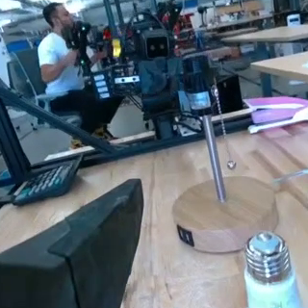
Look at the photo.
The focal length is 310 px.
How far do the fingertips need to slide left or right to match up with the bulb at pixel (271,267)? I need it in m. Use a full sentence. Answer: The lateral shift required before the jaws line up with the bulb at pixel (271,267) is 0.037 meters to the right.
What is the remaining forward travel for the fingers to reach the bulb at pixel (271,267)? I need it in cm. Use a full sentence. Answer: The approach-axis offset between the TCP and the bulb at pixel (271,267) is 5.5 centimeters.
